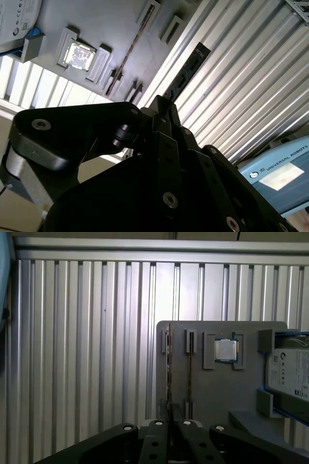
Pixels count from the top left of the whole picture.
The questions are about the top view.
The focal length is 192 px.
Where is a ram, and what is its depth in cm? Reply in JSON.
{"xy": [187, 71], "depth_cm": 14.0}
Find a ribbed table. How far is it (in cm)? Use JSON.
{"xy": [251, 78], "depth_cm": 30.2}
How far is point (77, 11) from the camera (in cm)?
24.1
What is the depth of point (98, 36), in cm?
25.8
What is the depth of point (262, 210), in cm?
8.1
